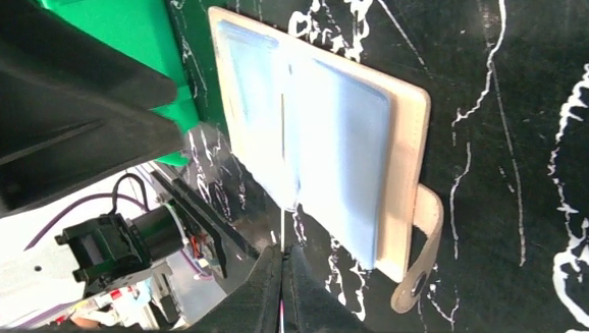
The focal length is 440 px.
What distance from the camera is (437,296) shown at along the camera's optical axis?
202 millimetres

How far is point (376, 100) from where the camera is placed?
17.5cm

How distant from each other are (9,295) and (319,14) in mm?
430

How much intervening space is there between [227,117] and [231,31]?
0.224 feet

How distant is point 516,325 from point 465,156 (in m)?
0.071

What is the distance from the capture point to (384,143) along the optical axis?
17.8 centimetres

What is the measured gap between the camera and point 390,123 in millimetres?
173

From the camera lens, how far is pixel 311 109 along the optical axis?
8.42 inches

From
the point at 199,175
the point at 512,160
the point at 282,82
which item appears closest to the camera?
the point at 512,160

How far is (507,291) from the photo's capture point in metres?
0.165

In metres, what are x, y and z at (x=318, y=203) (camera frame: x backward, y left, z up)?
(-0.239, -0.013, -0.020)

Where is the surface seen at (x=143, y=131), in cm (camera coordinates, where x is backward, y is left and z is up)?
(-19.3, 6.6, 1.5)

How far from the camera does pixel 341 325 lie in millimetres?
78

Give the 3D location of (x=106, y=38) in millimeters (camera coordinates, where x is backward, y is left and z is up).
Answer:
(-305, 129, 87)

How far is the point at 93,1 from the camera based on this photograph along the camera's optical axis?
29.4 cm

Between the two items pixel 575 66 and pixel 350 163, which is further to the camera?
pixel 350 163

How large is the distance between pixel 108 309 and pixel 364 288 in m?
1.378

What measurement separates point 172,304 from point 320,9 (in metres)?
1.070

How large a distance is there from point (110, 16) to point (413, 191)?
24.0 centimetres

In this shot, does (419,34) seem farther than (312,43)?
No

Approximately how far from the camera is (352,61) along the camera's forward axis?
7.30 inches

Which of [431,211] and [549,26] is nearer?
[549,26]

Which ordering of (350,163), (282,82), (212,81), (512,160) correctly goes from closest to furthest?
(512,160) < (350,163) < (282,82) < (212,81)
